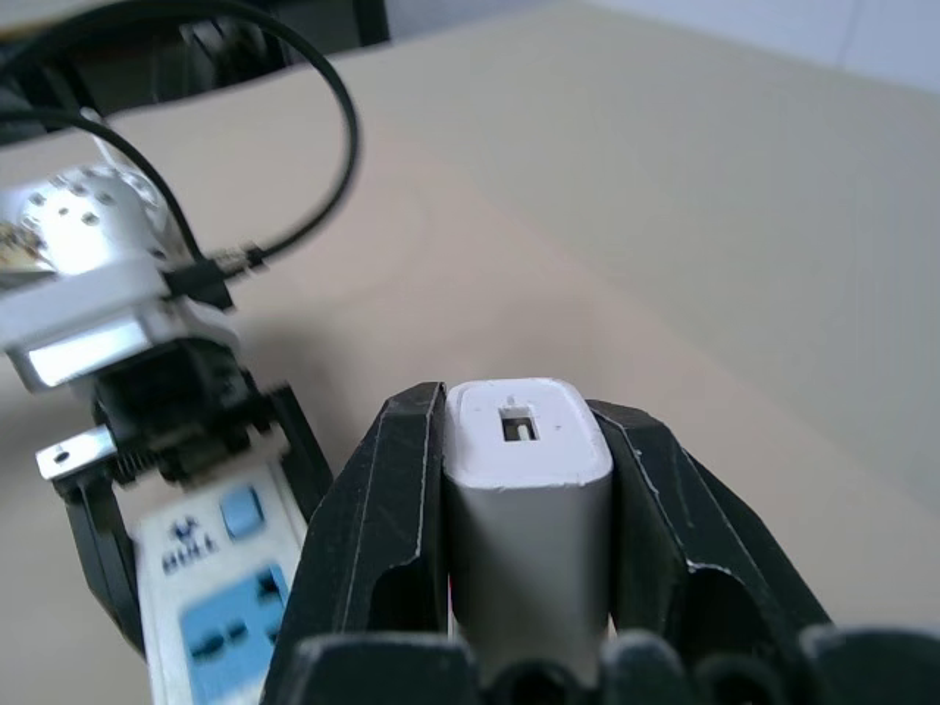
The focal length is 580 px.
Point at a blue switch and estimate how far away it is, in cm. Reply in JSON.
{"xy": [243, 514], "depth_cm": 20.4}
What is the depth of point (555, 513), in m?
0.07
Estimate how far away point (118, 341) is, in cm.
16.7
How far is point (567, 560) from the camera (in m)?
0.07
